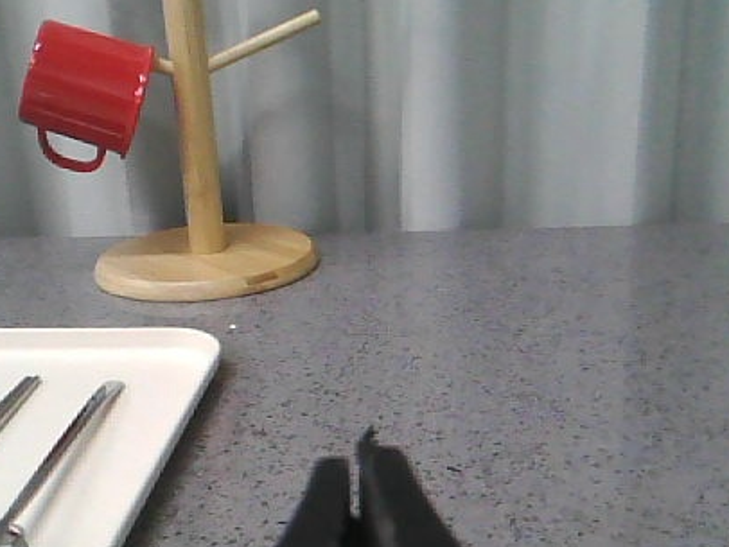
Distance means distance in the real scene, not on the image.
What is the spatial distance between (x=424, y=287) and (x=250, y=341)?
0.13 m

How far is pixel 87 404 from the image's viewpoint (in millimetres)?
396

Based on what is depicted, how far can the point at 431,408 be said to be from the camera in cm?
39.5

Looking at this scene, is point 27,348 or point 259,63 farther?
point 259,63

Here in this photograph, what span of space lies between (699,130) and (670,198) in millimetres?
54

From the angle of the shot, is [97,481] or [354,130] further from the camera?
[354,130]

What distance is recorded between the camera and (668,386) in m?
0.41

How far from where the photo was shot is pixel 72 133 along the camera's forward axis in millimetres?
534

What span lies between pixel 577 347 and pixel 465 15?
0.28 meters

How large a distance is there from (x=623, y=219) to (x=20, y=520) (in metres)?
0.50

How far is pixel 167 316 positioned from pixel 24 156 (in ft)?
0.87

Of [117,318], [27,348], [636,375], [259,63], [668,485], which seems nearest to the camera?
[668,485]

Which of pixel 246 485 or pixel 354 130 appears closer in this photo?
pixel 246 485

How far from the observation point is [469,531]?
0.30 meters

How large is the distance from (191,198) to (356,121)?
15.4cm

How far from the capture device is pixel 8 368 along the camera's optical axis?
44.6cm

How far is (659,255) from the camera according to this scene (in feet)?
1.97

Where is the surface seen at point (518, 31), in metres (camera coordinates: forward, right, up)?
(0.647, 0.111, 0.176)

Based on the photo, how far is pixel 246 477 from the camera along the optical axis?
34.2 cm

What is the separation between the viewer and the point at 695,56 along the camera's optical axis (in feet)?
2.13

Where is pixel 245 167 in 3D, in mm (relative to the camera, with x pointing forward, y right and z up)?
(684, -93, 82)

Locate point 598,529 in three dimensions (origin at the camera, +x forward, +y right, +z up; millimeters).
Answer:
(303, 79, -87)

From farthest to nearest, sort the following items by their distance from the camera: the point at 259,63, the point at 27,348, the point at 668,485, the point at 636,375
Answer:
the point at 259,63 → the point at 27,348 → the point at 636,375 → the point at 668,485
